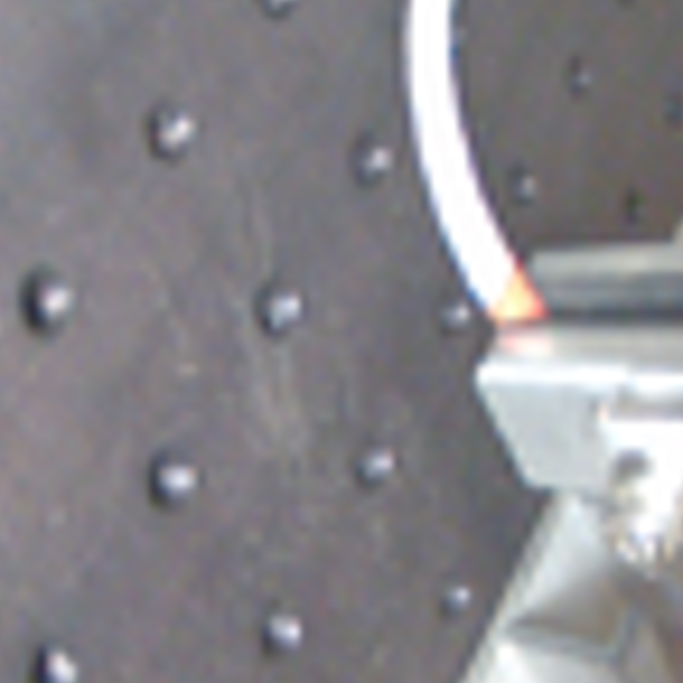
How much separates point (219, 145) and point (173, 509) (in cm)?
3.8

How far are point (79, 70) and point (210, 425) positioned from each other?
39mm

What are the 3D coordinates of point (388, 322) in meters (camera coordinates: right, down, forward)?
(0.007, -0.002, 0.151)

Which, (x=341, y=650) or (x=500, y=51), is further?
(x=500, y=51)

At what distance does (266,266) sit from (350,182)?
18 millimetres

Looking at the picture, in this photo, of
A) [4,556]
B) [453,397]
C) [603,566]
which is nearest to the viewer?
[4,556]

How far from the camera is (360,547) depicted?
0.482 ft

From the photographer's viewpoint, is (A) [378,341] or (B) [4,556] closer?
(B) [4,556]

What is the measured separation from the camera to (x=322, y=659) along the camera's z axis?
5.60 inches

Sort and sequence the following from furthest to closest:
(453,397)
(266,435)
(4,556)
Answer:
(453,397)
(266,435)
(4,556)

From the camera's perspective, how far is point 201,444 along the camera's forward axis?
0.427 feet

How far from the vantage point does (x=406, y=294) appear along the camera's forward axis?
154 millimetres

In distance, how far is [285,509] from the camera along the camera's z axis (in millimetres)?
139

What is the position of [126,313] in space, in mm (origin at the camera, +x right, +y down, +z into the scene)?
(-28, -3, 124)

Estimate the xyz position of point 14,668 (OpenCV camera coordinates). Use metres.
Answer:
(-0.040, 0.030, 0.113)

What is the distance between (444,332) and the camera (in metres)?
0.160

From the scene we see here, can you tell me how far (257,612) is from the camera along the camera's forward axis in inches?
5.33

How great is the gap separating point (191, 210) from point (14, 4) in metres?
0.031

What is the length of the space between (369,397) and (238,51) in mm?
44

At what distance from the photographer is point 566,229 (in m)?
0.179

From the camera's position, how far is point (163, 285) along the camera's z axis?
127mm

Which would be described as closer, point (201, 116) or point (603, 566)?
point (201, 116)

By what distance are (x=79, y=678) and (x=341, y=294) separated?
5.7 cm
